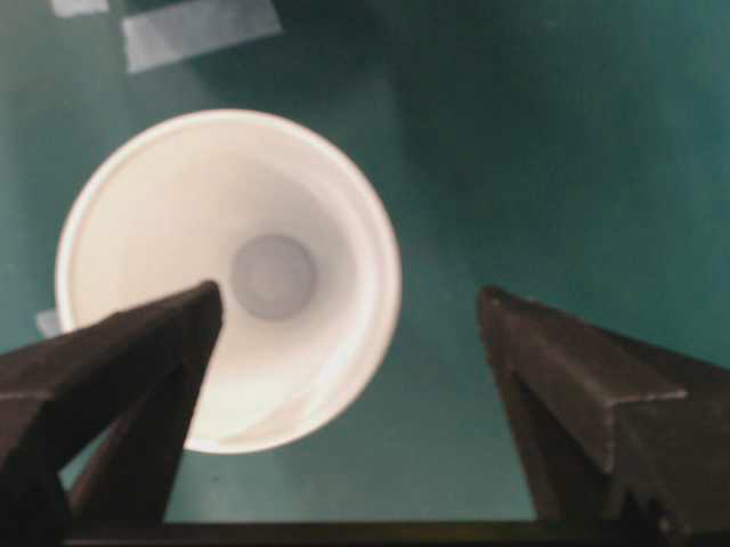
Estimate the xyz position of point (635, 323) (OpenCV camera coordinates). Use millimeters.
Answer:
(90, 13, 243)

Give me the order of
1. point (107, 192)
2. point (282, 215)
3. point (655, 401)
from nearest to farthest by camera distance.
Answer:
point (655, 401) → point (107, 192) → point (282, 215)

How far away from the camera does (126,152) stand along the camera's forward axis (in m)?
0.172

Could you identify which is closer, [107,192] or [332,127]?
[107,192]

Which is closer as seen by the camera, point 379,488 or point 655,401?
point 655,401

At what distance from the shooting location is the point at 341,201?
7.49 inches

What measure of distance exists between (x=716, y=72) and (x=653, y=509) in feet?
0.673

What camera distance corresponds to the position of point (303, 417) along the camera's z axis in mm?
185

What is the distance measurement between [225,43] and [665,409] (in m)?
0.200

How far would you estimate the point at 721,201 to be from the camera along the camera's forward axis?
242 mm

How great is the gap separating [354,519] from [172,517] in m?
0.060

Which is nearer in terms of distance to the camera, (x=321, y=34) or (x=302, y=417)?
(x=302, y=417)

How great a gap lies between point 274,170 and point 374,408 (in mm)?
89

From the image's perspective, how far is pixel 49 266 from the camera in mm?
247

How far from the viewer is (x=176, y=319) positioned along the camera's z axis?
0.128 m

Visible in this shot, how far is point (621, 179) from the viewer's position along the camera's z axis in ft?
0.796

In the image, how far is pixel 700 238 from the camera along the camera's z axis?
24.2 cm

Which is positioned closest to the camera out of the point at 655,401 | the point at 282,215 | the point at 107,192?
the point at 655,401

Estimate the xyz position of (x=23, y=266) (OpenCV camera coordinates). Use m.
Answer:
(-0.113, -0.006, 0.248)

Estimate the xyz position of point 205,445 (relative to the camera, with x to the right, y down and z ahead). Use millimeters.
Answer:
(-38, 39, 180)

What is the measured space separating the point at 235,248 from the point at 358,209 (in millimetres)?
73

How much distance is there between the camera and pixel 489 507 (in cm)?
24.5
